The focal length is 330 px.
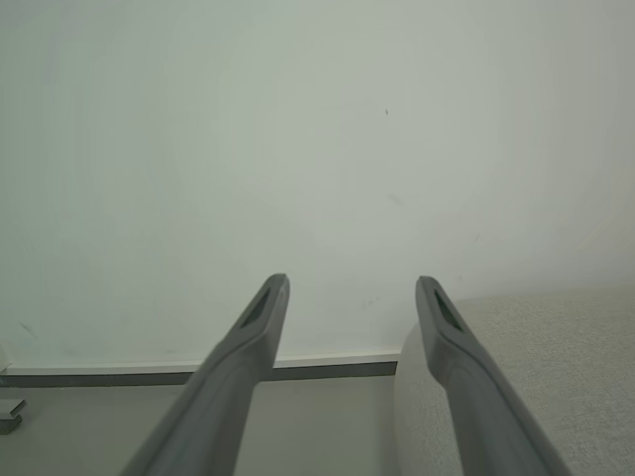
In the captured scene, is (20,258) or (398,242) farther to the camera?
(20,258)

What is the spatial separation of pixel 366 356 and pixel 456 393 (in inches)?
28.57

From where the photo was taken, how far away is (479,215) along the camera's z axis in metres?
0.614

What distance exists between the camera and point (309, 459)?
595 millimetres

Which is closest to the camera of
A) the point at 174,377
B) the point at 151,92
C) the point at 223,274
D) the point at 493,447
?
the point at 493,447

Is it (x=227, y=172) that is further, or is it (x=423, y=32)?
(x=227, y=172)

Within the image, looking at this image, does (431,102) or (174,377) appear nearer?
(431,102)

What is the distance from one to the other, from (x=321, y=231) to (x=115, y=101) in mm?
433

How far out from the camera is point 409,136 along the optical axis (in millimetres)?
585

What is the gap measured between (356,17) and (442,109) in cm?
20.4

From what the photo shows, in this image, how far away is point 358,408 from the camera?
2.263 feet

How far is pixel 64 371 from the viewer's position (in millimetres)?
846

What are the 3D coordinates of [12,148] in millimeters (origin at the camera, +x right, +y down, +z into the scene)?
(-587, -172, 682)

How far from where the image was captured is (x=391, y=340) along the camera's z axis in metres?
0.736

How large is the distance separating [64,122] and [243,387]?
2.527 ft

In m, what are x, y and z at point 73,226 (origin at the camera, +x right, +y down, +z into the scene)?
(-0.501, -0.022, 0.721)

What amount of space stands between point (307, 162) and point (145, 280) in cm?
44.5

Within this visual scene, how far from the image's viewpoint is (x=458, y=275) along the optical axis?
0.662m

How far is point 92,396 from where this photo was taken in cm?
83.6

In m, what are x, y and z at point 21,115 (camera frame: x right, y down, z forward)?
(-0.548, -0.227, 0.659)

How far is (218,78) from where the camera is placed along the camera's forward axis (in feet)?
1.955

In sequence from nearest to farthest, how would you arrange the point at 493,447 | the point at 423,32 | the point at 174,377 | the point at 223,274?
the point at 493,447, the point at 423,32, the point at 223,274, the point at 174,377

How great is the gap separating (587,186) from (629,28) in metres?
0.266
